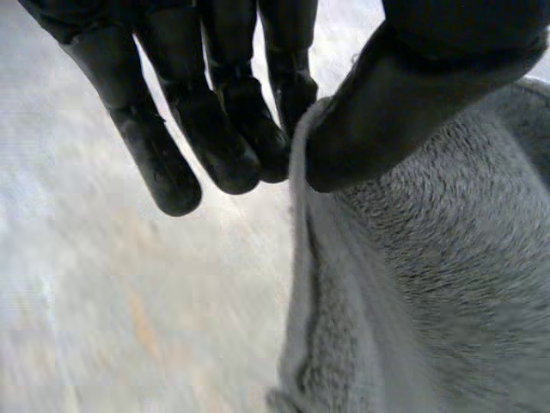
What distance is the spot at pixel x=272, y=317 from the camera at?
~0.490 meters

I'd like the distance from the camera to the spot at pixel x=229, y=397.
~0.441 meters

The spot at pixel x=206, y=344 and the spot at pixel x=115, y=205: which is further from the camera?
the spot at pixel x=115, y=205

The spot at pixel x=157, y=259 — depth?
~0.538 meters

